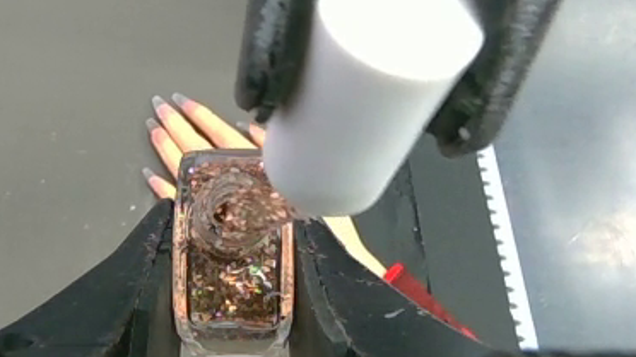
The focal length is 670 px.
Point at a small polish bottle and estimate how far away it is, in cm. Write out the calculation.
Pixel: (231, 222)
Edge pixels: (233, 151), (233, 356)
Span in pixels = 356 - 151 = 205 px
Actual span ≈ 3.6 cm
Distance from the camera = focal length · actual span / span in pixels = 670 · 3.6 / 205 = 11.8 cm
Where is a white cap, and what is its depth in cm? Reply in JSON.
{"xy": [395, 36], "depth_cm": 5.7}
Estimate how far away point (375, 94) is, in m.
0.059
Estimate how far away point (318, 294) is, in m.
0.094
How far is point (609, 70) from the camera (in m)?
0.542
